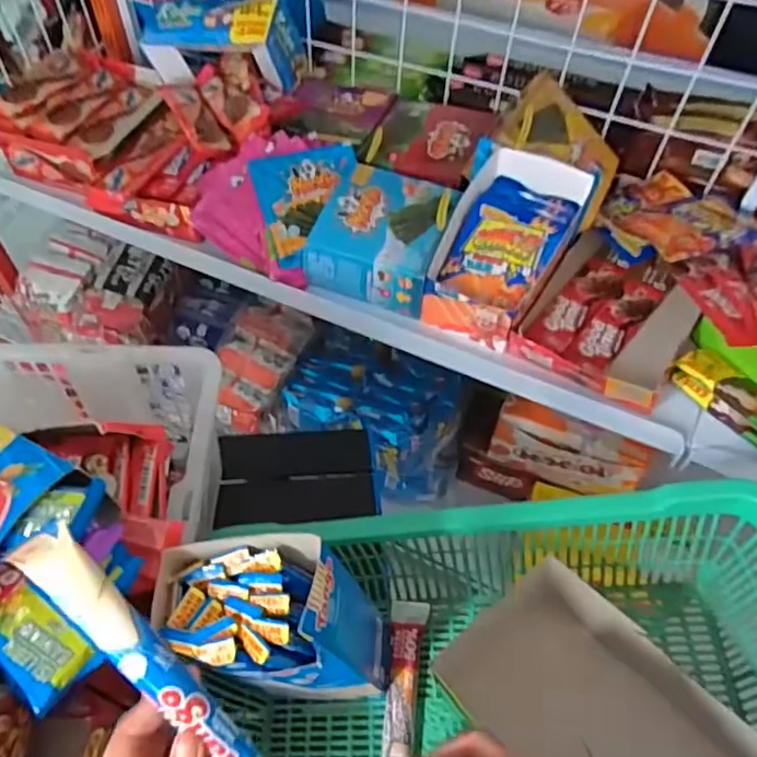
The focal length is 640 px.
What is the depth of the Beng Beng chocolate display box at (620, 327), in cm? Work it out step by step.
Edges: (543, 286), (677, 355)
Physical span ≈ 14.8 cm
Span in the image = sqrt((677 - 543)^2 + (355 - 286)^2) = 151 px
Distance from the camera = focal length * physical span / span in the image = 640 * 14.8 / 151 = 62.7 cm
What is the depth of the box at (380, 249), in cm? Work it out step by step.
Edges: (398, 173), (358, 300)
Physical span ≈ 14.0 cm
Span in the image = sqrt((398 - 358)^2 + (300 - 173)^2) = 133 px
Distance from the camera = focal length * physical span / span in the image = 640 * 14.0 / 133 = 67.4 cm
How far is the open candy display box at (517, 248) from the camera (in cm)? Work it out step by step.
Edges: (548, 157), (467, 338)
Physical span ≈ 19.4 cm
Span in the image = sqrt((548 - 467)^2 + (338 - 157)^2) = 198 px
Distance from the camera = focal length * physical span / span in the image = 640 * 19.4 / 198 = 62.7 cm
